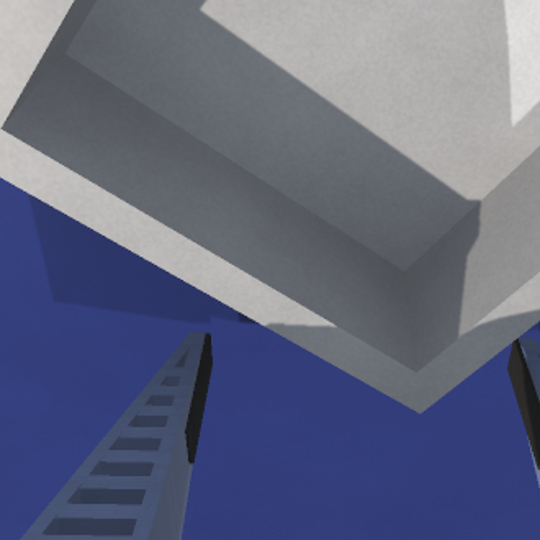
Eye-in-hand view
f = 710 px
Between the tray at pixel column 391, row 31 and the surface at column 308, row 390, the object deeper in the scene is the surface at column 308, row 390.
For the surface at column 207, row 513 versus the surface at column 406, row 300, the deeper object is the surface at column 207, row 513.
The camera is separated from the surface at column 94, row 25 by 4.7 inches.
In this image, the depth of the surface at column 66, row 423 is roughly 7.5 inches.
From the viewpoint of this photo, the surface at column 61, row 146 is 4.2 inches away.
